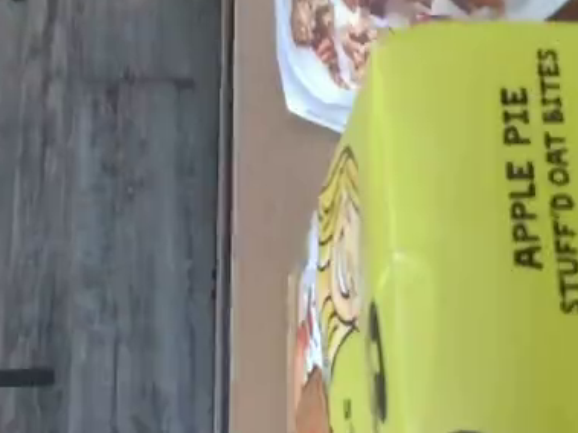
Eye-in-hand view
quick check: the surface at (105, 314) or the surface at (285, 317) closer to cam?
the surface at (285, 317)
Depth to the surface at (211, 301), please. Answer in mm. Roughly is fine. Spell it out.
one thousand twenty-seven millimetres
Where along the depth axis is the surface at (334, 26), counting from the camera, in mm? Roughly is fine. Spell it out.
two hundred fifty-eight millimetres
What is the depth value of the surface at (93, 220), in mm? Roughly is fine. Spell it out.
one thousand forty-three millimetres
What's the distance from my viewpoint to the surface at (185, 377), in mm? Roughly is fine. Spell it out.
nine hundred ninety-seven millimetres
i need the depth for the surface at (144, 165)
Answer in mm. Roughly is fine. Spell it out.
one thousand sixty-nine millimetres
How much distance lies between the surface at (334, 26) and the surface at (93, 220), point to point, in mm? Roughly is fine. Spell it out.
eight hundred twenty millimetres
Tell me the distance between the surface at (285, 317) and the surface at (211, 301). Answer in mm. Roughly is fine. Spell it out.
seven hundred fifty-one millimetres
